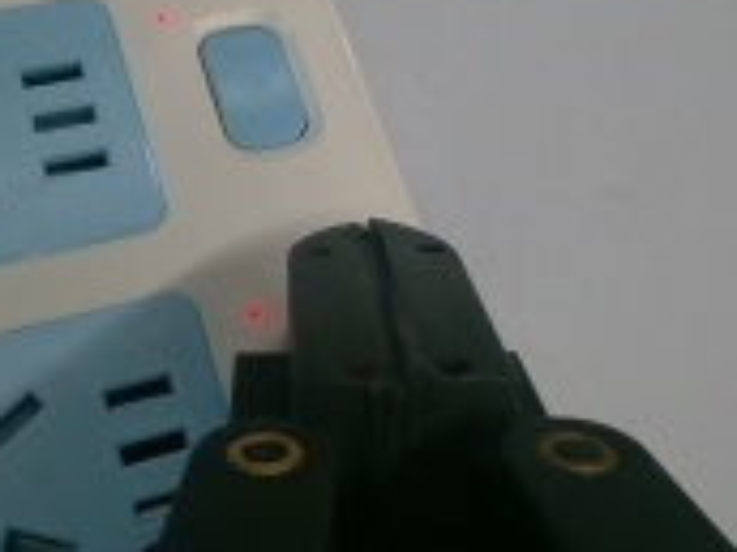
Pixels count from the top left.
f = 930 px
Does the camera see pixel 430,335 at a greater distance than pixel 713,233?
Nope.
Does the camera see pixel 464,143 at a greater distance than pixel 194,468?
Yep.
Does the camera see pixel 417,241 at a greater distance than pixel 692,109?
Nope.
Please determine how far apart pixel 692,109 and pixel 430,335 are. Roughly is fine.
12 cm.
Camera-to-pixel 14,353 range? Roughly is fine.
10 cm.
